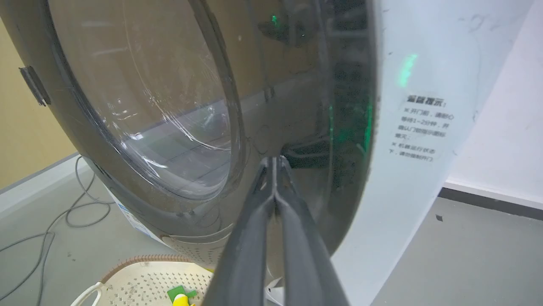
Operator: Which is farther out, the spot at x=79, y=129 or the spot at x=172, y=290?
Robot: The spot at x=172, y=290
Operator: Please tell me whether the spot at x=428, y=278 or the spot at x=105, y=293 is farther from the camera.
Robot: The spot at x=428, y=278
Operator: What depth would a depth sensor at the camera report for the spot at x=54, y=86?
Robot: 0.283 m
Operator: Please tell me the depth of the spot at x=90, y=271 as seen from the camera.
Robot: 0.532 m
